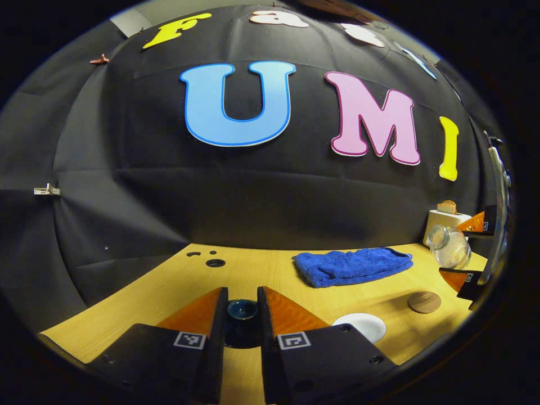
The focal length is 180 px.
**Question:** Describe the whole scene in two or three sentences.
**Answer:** A light wooden table stands in front of a black cloth backdrop decorated with large colorful letters, including a blue U and a pink M. On the table are a folded blue cloth, a white round item, a small brown disc and a few small dark pieces. A gripper with orange fingers is at the bottom, and part of what looks like a mirror on the right shows a clear rounded container.

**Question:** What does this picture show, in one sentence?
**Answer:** A gripper with orange fingers is holding a dark round object over a wooden table, with a black cloth backdrop covered in colorful letters behind it.

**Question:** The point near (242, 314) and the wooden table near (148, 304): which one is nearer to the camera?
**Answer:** The point near (242, 314)

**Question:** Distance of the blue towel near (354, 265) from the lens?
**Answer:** 39.7 cm

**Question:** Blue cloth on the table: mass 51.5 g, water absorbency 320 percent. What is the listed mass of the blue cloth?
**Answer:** 51.5 g

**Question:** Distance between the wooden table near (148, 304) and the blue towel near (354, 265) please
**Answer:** 46.2 cm

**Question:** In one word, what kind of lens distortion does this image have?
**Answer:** Fisheye

